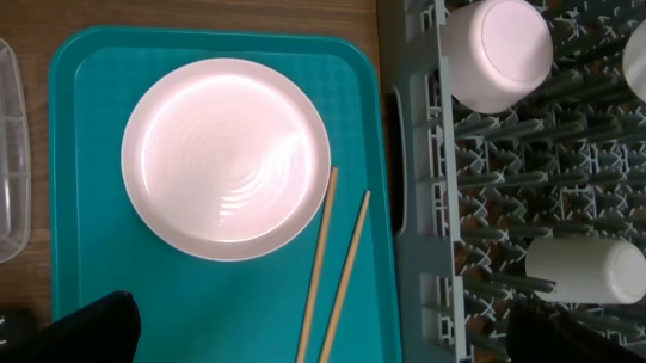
[request] Fingertips to the round pale-pink plate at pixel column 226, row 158, what's the distance (centimetres)? Roughly is fine. Format: JSON
[reply] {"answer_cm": 29}
[request] Along the gripper's pointing direction, how far is the fingertip plane from the white cup at pixel column 494, row 38 (centimetres)? Roughly is fine. Format: JSON
[reply] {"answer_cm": 31}
[request] Looking at the image, is the white cup at pixel column 494, row 38 situated on the gripper's left or right? Format: JSON
[reply] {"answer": "right"}
